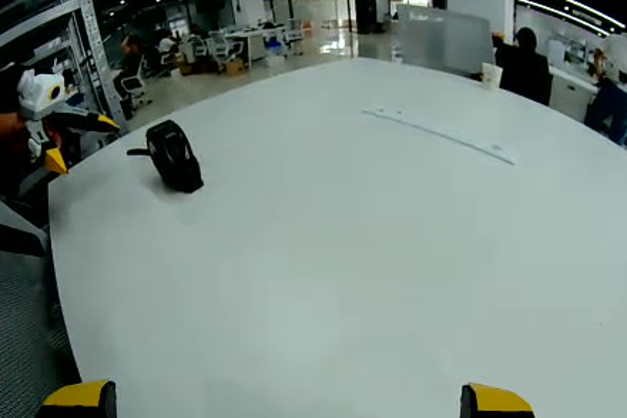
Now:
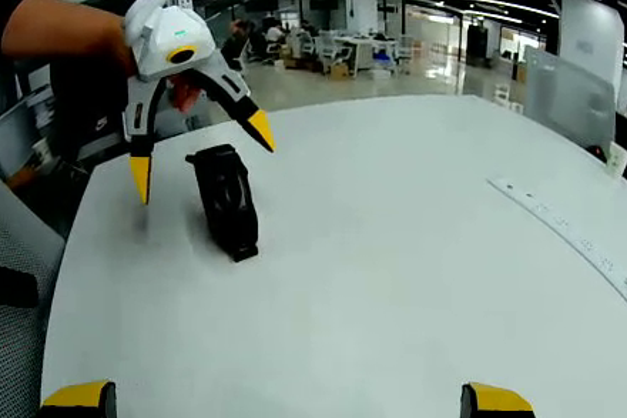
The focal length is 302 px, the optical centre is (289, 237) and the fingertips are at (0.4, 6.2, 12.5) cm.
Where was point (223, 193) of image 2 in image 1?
[173, 148]
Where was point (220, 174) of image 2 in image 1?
[168, 133]
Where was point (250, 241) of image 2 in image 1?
[197, 179]
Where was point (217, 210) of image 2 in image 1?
[170, 162]
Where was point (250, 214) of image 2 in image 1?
[193, 162]
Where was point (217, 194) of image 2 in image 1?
[169, 149]
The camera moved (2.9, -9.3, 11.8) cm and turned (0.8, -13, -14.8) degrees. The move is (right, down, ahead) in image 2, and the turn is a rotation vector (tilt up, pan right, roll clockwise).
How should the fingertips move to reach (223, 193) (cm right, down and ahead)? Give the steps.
In image 1: (173, 148)
Lens distortion: too large to triangulate
Depth ≈ 27.1 cm
Right of the camera ≈ -6.1 cm
Down from the camera ≈ -4.0 cm
From the fingertips = (right, down, depth) - fingertips = (-6.1, -4.0, 27.1) - (0.4, 6.2, 12.5) = (-6.5, -10.2, 14.6) cm
Between the fingers? no
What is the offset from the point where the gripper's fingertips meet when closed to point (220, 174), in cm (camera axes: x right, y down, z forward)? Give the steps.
In image 1: (168, 133)
Lens distortion: too large to triangulate
Depth ≈ 27.1 cm
Right of the camera ≈ -6.4 cm
Down from the camera ≈ -5.8 cm
From the fingertips = (right, down, depth) - fingertips = (-6.4, -5.8, 27.1) - (0.4, 6.2, 12.5) = (-6.8, -12.0, 14.6) cm
Between the fingers? no
